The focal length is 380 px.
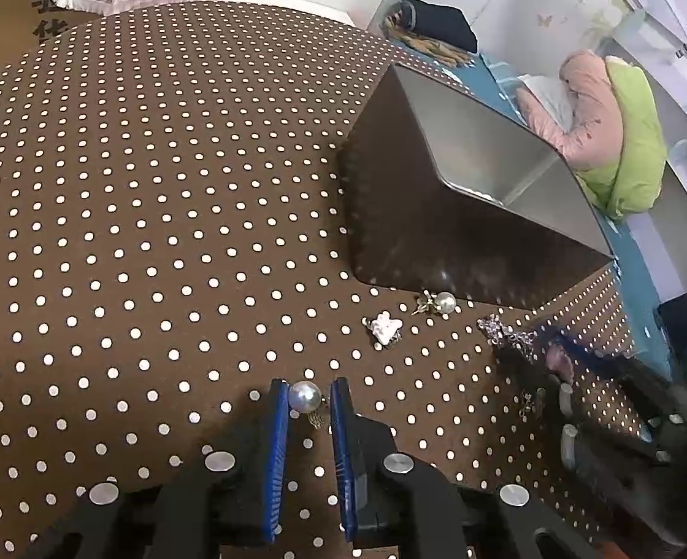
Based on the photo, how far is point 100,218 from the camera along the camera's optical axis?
136 millimetres

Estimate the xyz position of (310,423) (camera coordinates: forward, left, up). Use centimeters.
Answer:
(13.5, 1.2, -5.4)

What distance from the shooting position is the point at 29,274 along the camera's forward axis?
0.111 meters

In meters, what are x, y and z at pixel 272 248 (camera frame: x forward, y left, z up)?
(0.167, 0.032, 0.014)

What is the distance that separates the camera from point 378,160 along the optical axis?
171mm

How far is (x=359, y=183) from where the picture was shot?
18.8cm

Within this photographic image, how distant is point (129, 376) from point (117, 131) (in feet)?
0.426

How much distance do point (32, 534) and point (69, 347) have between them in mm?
70

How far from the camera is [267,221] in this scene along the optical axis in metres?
0.175

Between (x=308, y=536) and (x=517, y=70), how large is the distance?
199.6 centimetres

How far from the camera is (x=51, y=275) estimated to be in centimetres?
11.5

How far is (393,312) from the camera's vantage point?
0.179 metres

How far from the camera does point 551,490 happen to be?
0.169m

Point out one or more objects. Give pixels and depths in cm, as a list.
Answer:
- white charm (384, 326): 16.3 cm
- polka-dot table (95, 226): 13.4 cm
- pearl earring (304, 396): 12.7 cm
- dark metal box (457, 203): 13.3 cm

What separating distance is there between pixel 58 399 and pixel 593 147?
60.41 inches

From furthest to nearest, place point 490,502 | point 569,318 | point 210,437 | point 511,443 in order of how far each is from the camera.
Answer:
point 569,318 → point 511,443 → point 210,437 → point 490,502

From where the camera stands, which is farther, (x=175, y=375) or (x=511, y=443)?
(x=511, y=443)

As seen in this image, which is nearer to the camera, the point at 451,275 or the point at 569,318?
the point at 451,275
